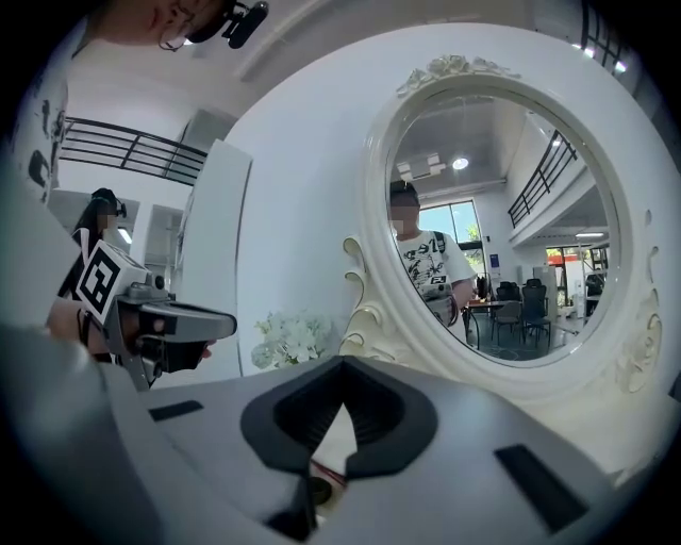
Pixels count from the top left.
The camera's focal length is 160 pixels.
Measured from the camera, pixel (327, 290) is 39 cm away.
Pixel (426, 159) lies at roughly 25 cm from the camera.
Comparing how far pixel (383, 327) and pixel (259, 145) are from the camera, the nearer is pixel (383, 327).
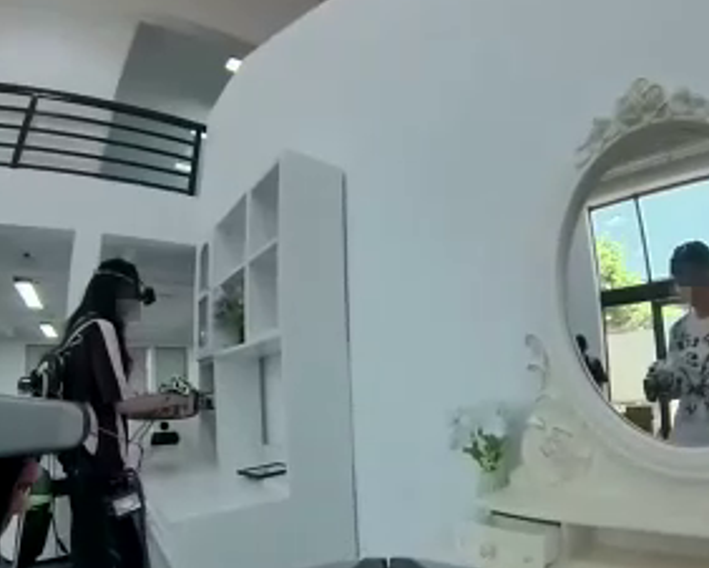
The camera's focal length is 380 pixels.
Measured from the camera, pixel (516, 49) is 90 cm away.
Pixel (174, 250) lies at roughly 315 cm from the camera.
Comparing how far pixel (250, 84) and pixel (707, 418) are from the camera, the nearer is pixel (707, 418).
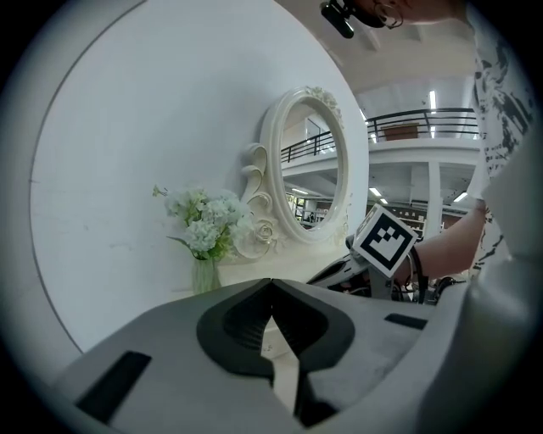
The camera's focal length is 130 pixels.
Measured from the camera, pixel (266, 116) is 34 cm away.
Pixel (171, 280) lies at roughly 27 cm from the camera.
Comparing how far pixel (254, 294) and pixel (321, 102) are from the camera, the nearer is pixel (254, 294).
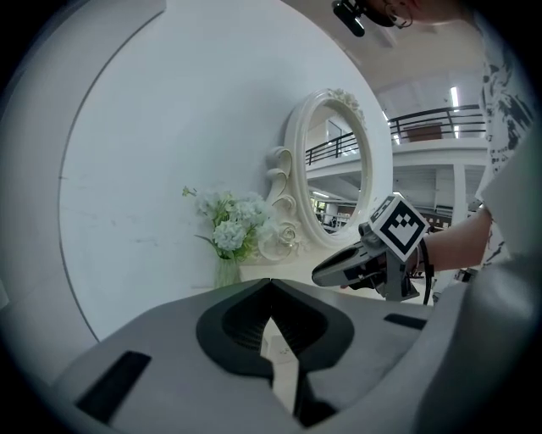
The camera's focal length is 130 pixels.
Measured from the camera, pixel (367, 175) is 55 cm away.
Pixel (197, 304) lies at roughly 6 cm from the camera.
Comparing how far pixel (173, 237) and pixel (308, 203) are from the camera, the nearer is pixel (173, 237).
